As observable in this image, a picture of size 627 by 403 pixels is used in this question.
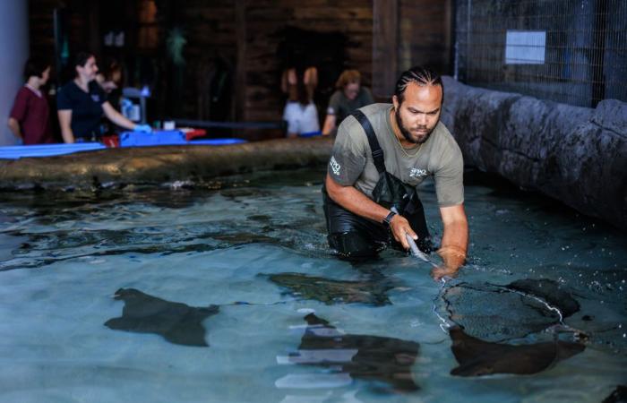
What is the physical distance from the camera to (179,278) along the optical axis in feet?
19.5

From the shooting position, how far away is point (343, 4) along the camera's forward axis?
592 inches

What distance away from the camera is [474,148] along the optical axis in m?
10.6

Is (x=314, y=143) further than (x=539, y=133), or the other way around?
(x=314, y=143)

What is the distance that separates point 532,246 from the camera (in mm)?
7086

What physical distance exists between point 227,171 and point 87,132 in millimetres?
1733

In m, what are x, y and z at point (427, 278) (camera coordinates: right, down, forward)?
(0.75, 0.51, 5.83)

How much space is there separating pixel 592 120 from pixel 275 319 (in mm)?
3717

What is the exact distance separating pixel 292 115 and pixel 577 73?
564cm

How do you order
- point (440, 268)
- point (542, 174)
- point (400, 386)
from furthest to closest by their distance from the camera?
point (542, 174) → point (440, 268) → point (400, 386)

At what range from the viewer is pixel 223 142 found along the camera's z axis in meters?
11.1

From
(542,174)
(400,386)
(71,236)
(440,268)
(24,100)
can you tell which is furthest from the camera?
(24,100)

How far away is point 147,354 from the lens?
4.50 metres

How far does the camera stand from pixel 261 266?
6258 millimetres

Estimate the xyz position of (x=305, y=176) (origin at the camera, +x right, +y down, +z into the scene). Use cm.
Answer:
(-9, -30, 1067)

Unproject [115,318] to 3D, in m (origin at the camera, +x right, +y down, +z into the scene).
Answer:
(-1.14, 0.67, 5.07)

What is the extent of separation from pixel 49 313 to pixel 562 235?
432cm

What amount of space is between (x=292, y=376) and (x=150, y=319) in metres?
1.24

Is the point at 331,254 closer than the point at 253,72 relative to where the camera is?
Yes

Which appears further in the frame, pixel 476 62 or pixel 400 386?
pixel 476 62

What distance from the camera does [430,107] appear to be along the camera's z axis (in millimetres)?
5223

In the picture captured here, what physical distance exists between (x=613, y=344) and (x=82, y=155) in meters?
6.46

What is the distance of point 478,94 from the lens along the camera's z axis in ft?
34.9
